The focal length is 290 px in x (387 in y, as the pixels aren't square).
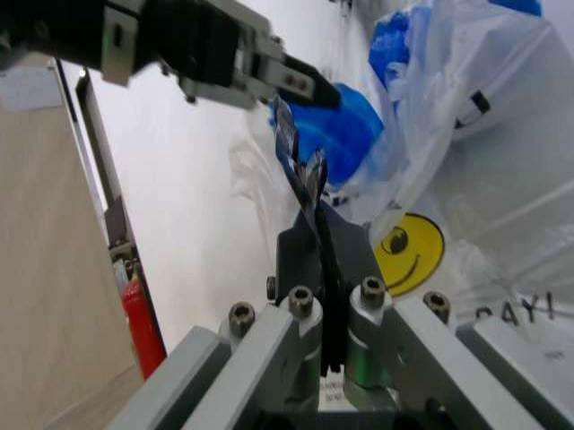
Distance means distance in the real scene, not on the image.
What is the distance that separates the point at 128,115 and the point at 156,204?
192mm

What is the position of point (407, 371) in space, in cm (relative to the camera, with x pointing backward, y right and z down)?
(-7.4, 3.2, 3.0)

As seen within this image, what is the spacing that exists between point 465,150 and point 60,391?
2124 mm

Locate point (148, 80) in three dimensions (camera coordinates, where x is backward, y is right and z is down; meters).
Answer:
(-0.670, -0.309, -0.238)

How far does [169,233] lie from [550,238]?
0.710 metres

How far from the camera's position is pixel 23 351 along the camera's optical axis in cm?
154.8

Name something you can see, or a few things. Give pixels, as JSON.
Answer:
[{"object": "yellow smiley", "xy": [407, 243]}]

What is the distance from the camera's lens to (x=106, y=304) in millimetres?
1862

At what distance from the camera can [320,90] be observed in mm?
214

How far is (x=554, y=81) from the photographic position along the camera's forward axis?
0.827ft

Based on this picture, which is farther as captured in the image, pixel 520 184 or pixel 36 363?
pixel 36 363

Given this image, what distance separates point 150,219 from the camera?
2.570ft

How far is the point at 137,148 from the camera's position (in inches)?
29.81

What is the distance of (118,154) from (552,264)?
0.939 m

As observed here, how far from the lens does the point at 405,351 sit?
7.5 cm

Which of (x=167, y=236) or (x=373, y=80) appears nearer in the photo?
(x=373, y=80)

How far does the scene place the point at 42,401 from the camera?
5.181ft

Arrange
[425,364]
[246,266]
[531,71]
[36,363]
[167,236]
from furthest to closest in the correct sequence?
[36,363] → [167,236] → [246,266] → [531,71] → [425,364]
